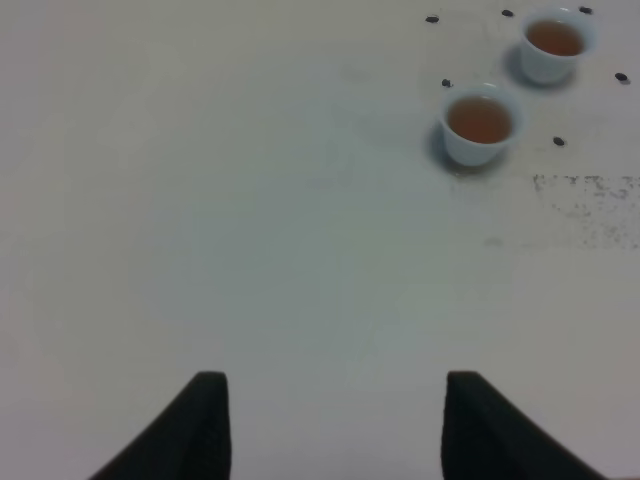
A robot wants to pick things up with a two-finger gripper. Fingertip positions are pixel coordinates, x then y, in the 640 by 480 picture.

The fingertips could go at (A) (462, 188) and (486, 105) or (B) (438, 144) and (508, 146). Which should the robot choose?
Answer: A

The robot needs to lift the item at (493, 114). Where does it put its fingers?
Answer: [[417, 129], [530, 161]]

